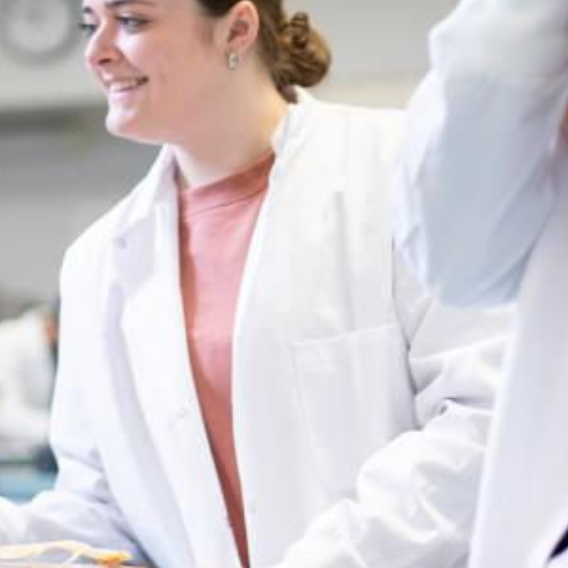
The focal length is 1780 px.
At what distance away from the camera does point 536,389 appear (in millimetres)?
1343

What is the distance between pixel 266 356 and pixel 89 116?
272 inches

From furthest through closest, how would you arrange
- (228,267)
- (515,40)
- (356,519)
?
(228,267)
(356,519)
(515,40)

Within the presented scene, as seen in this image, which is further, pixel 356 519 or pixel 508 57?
pixel 356 519

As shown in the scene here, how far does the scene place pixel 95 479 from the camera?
215 cm

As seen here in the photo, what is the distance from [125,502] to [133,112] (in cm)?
49

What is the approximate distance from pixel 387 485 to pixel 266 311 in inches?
11.2

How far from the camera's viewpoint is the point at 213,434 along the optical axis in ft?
7.06

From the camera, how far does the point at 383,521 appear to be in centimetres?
190

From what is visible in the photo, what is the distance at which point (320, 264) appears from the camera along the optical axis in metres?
2.14

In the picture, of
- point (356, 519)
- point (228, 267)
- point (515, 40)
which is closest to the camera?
point (515, 40)

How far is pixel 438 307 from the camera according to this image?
2.08 meters

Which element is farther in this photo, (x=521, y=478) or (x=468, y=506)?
(x=468, y=506)

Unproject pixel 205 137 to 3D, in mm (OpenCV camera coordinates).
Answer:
(-100, -187, 2261)

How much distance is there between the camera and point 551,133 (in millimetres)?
1315

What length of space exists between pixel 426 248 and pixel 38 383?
6086 mm

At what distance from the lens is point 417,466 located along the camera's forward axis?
6.36ft

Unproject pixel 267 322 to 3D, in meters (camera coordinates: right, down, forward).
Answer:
(-0.02, 0.05, 2.10)

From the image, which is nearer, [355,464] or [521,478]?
[521,478]

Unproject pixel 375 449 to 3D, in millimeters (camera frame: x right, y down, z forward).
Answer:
(106, 192, 2078)

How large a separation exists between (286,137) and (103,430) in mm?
436

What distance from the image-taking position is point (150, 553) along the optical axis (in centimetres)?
211

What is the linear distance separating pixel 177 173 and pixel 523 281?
1.02 meters
